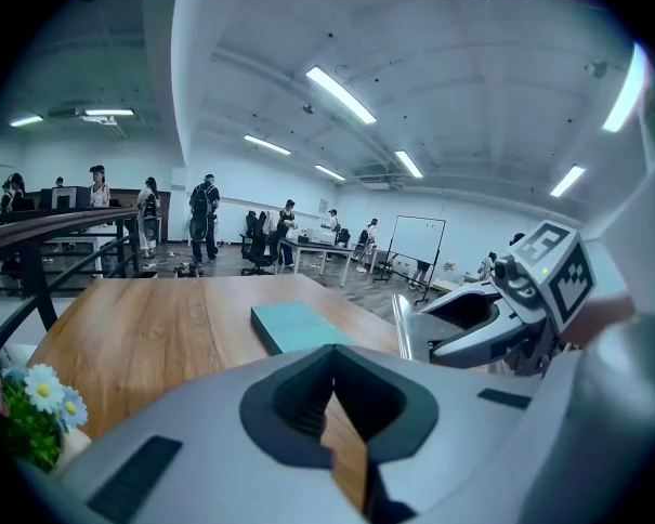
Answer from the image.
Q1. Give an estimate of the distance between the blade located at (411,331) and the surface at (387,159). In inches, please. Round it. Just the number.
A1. 195

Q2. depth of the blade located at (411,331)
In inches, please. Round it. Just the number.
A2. 6

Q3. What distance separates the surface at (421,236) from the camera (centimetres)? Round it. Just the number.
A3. 287

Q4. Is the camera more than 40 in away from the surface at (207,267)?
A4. yes

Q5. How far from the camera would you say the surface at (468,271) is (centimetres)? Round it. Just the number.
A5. 340

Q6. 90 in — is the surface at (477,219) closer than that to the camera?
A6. no

